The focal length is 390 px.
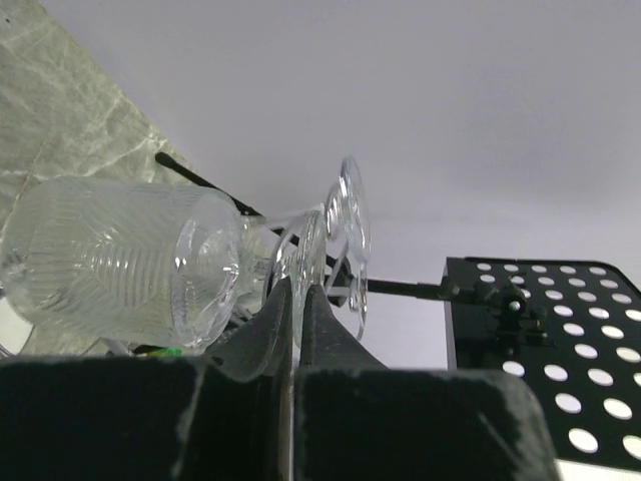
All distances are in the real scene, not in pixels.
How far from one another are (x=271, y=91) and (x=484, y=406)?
50.4 cm

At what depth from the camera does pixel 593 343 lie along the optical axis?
0.47 meters

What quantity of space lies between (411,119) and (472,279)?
0.28 meters

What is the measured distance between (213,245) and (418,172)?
52.1 centimetres

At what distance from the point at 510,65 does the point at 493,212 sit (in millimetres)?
346

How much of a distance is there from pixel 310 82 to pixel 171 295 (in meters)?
0.39

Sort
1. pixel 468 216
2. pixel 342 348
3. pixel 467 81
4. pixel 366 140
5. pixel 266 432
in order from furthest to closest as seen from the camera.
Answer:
pixel 468 216, pixel 366 140, pixel 467 81, pixel 342 348, pixel 266 432

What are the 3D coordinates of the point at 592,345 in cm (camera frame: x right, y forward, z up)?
(32.7, 46.3, -12.2)

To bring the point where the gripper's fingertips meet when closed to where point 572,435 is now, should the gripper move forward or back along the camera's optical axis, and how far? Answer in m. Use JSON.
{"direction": "forward", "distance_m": 0.207}

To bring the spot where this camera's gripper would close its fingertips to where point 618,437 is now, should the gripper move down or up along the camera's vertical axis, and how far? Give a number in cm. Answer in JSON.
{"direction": "down", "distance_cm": 15.9}

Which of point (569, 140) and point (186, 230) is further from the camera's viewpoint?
point (569, 140)

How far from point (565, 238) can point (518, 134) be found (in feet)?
1.14

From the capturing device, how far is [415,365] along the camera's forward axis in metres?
1.06

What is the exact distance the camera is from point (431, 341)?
1079 millimetres

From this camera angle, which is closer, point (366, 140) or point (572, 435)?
point (572, 435)

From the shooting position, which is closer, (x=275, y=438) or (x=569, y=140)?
(x=275, y=438)

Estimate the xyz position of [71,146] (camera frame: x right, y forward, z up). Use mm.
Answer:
(-276, 432, 107)

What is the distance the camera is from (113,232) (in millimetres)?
142

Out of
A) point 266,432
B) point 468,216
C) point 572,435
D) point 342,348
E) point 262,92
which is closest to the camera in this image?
point 266,432

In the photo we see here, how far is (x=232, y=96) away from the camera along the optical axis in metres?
0.50

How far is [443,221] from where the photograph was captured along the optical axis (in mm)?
765

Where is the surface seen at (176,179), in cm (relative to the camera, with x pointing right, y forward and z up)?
(-22.9, 62.9, 10.2)

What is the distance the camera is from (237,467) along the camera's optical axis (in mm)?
55

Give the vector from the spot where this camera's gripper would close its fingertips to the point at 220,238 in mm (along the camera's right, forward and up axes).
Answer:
(-33, 6, 19)

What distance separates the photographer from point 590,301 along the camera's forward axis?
0.55m

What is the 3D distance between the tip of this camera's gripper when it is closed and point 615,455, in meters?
0.36

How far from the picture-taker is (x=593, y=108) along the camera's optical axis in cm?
44.9
